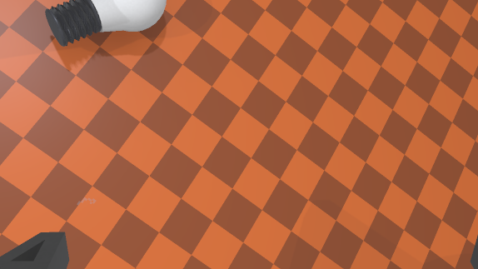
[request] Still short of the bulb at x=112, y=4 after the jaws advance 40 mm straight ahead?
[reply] Yes
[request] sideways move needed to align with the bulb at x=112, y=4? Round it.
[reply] Left 2 in
